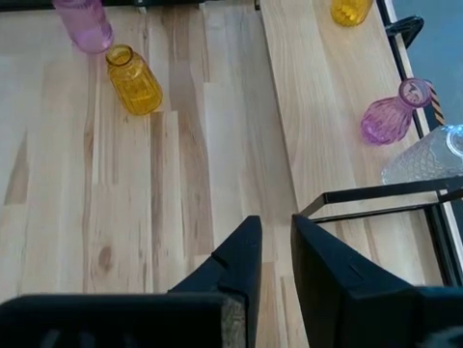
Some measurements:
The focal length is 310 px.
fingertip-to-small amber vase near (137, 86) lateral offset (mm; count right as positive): -168
